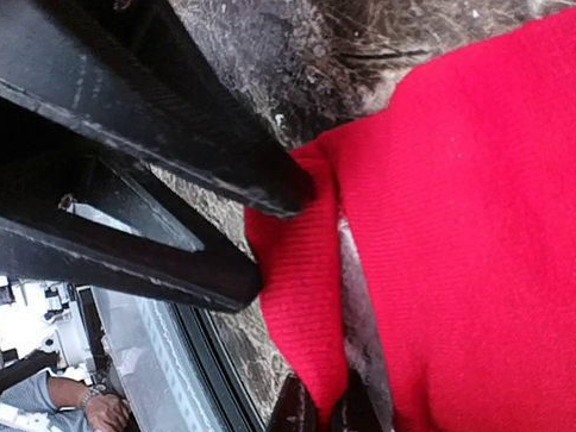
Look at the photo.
How far across, left or right, is the red fabric sock located at x=525, y=198 from the jaws? Use inches. Return JSON. Use signs: + is right.
=> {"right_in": 1.1}
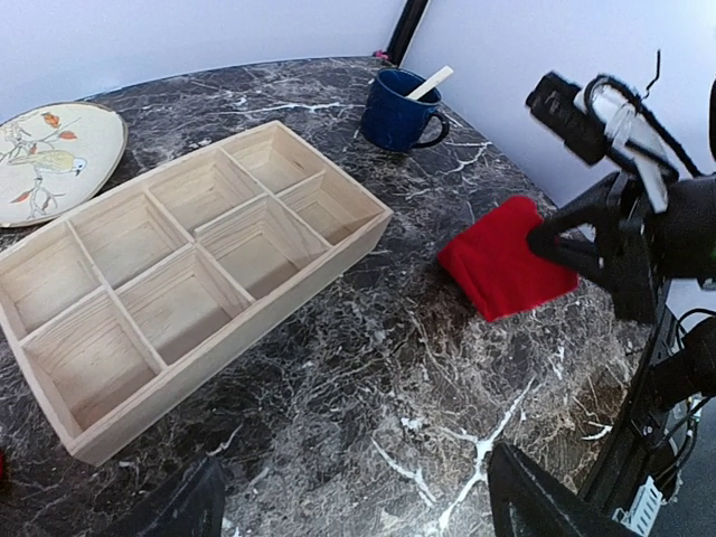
How far across, left or right, is the pale wooden six-compartment tray located at x=138, y=293 from the jaws? Use inches. Return JSON. Count right as positive.
=> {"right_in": -6.2}
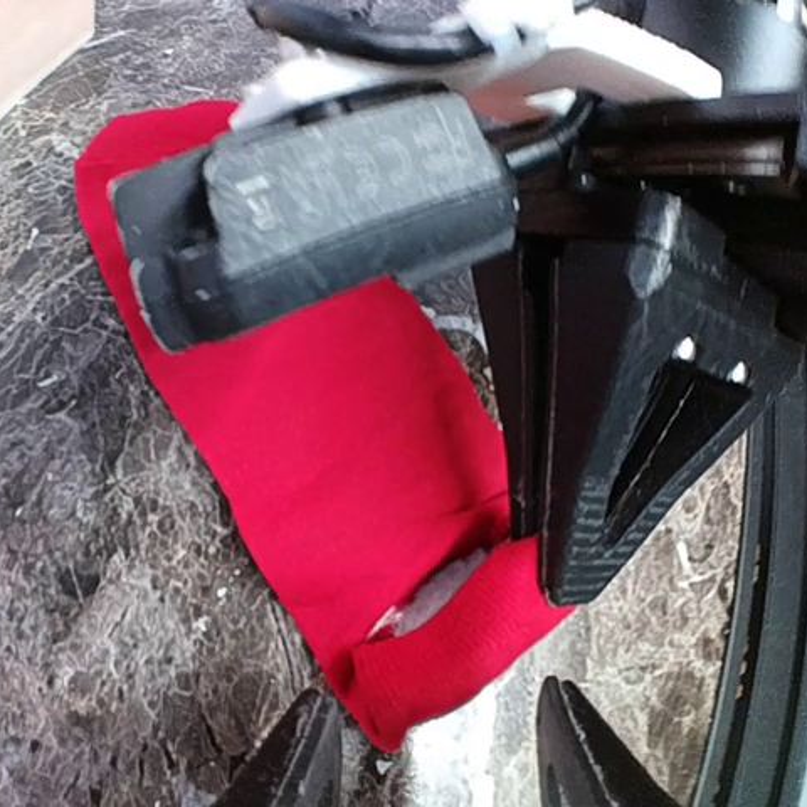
How far across, left or right, is the red fabric sock located at x=337, y=421 from the jaws? Use inches. Return JSON. Use signs: + is right.
=> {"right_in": -1.0}
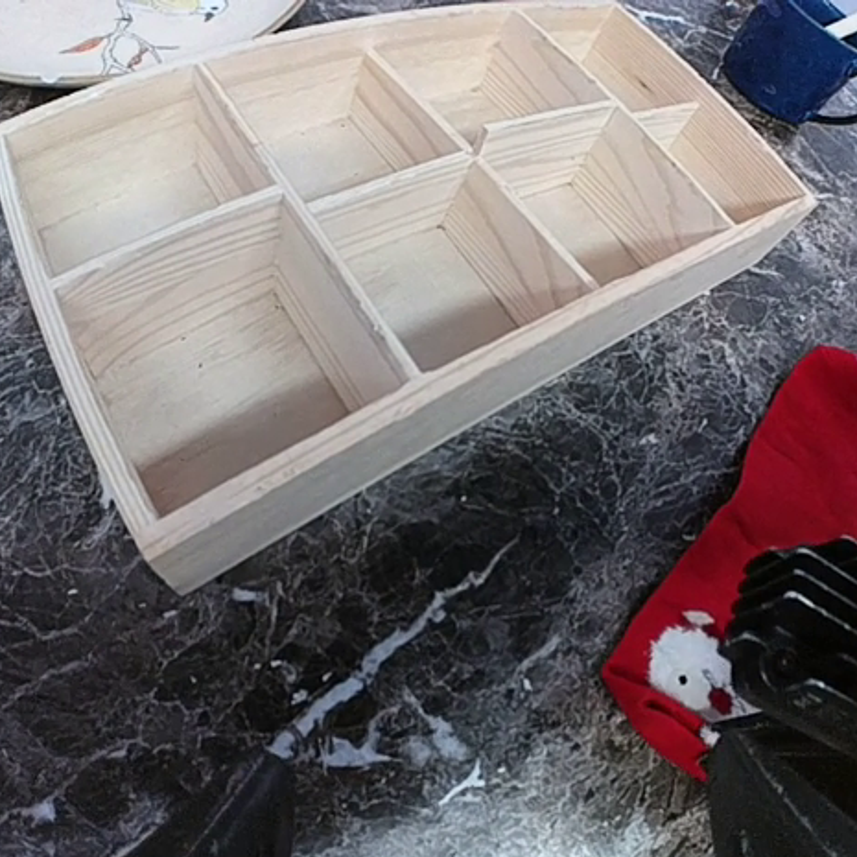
How far across, left or right, is the red fabric sock located at x=824, y=450 from the jaws? Use inches. Return JSON. Use signs: + is right.
=> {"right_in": 6.1}
